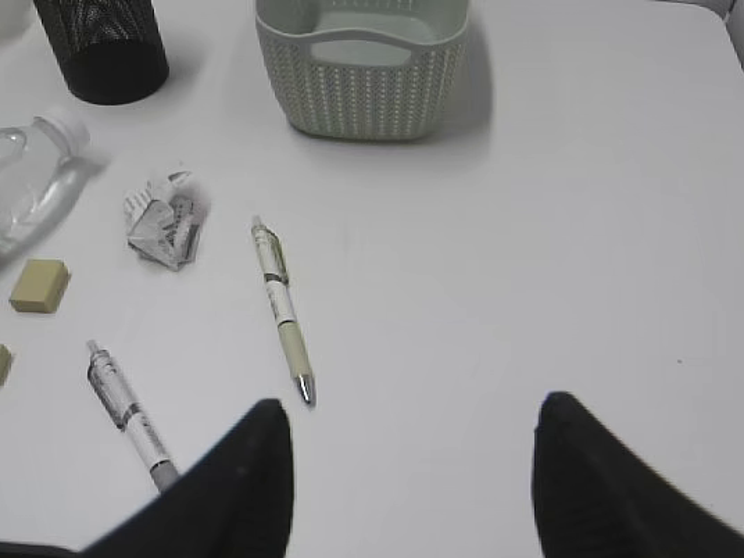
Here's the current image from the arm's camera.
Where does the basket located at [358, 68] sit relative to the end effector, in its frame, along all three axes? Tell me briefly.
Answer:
Looks like 3.2 cm left, 3.1 cm up and 37.4 cm forward.
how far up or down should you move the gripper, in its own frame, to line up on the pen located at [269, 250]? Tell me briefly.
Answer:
Move the gripper 7.4 cm down.
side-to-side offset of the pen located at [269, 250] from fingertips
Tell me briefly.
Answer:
It comes to 8.9 cm left.
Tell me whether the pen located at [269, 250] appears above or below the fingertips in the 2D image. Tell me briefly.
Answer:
The pen located at [269, 250] appears above the fingertips in the 2D image.
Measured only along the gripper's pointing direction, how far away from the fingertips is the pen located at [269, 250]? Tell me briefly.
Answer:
Something like 31.4 cm.
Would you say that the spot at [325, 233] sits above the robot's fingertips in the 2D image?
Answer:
Yes.
